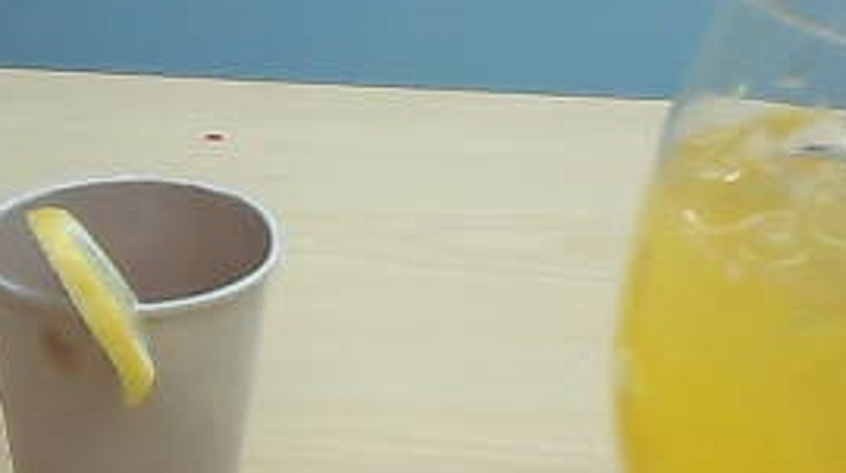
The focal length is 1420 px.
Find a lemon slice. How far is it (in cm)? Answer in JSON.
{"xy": [95, 283], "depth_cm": 28.8}
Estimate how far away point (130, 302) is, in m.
0.310
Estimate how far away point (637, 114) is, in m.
0.743
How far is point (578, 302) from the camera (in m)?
0.538
